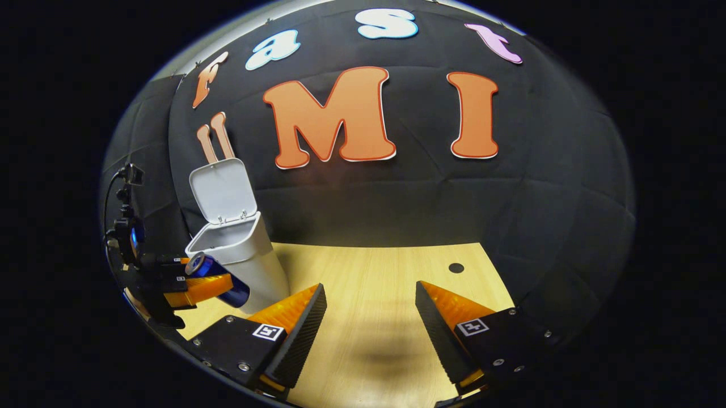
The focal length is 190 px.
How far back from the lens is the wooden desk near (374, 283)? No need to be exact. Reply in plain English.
Roughly 51 cm.

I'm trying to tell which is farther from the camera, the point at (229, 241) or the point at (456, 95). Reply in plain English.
My answer is the point at (229, 241).

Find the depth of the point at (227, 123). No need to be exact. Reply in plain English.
43 cm or so.

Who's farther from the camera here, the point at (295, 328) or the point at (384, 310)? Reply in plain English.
Looks like the point at (384, 310).

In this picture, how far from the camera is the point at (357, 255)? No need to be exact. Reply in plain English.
About 66 cm.

